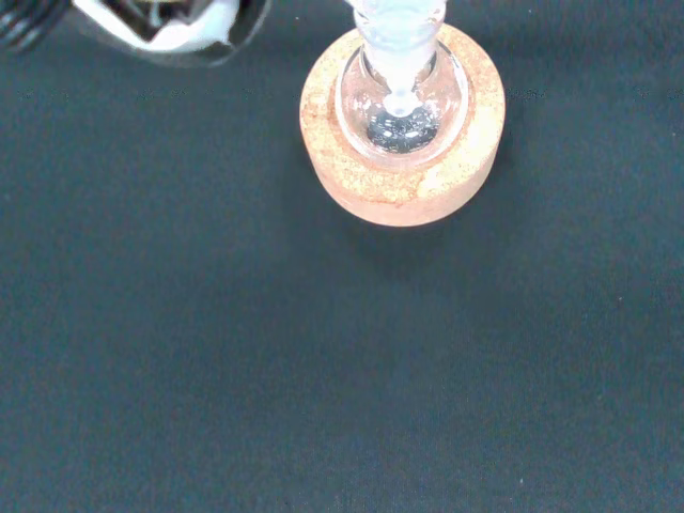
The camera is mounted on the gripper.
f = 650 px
### Which is the far one, the point at 251,353 or the point at 375,17?
the point at 251,353

### Please determine how far apart the point at 540,50 and the flask @ 402,111 are.
approximately 0.086 m

